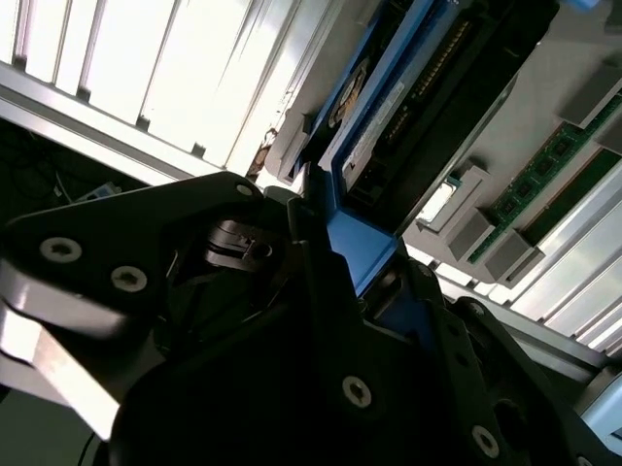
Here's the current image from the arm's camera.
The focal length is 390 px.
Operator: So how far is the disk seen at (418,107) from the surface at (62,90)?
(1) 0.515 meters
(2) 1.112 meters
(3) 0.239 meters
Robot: (3)
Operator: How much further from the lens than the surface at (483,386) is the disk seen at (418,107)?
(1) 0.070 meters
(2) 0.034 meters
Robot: (2)
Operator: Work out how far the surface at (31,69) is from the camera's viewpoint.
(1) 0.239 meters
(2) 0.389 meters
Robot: (1)
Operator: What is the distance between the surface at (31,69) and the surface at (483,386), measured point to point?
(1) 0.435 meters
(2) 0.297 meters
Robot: (2)
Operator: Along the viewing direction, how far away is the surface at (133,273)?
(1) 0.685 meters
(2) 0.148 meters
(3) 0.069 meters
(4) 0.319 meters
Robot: (3)
